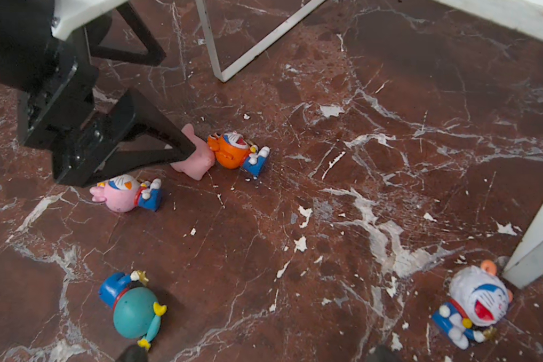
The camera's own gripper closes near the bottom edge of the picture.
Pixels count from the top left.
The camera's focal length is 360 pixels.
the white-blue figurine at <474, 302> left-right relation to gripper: right
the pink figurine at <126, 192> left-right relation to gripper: left
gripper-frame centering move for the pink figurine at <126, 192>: left: 9.5 cm; down: 6.3 cm
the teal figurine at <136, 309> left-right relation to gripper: left
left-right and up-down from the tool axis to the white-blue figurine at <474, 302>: right: 12.9 cm; down: 7.6 cm
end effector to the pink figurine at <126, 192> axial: 17.7 cm
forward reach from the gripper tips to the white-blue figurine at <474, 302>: 8.6 cm
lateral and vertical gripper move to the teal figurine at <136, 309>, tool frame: left: 7.2 cm; down: 9.8 cm
